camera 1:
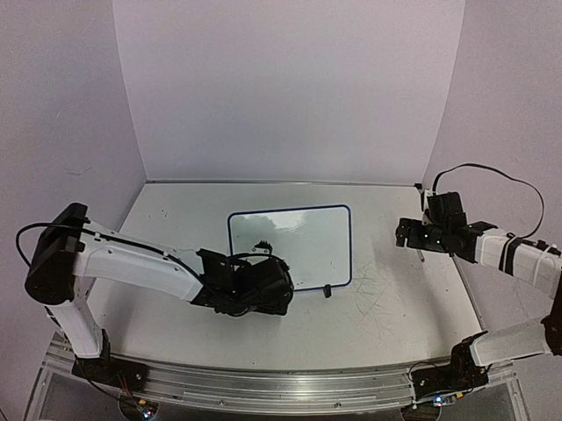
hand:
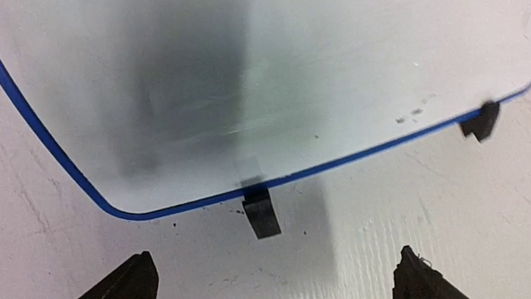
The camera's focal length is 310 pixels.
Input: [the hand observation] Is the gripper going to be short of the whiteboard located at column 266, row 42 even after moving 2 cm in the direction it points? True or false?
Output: True
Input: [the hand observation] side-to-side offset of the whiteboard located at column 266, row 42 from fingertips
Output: Left 0.4 cm
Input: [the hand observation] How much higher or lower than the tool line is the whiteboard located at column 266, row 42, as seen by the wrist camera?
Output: Up 6.7 cm
